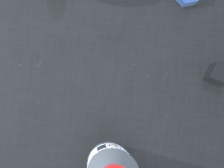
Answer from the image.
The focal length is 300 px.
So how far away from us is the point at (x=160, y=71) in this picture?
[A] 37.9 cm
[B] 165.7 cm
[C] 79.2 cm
A
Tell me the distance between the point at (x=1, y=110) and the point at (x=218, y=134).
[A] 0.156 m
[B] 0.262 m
B
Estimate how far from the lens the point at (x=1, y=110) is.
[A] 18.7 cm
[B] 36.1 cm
B
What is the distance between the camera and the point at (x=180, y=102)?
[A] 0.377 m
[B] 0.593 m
A
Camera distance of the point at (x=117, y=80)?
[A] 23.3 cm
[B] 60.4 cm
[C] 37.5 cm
C
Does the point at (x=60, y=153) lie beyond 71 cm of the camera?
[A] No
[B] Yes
A
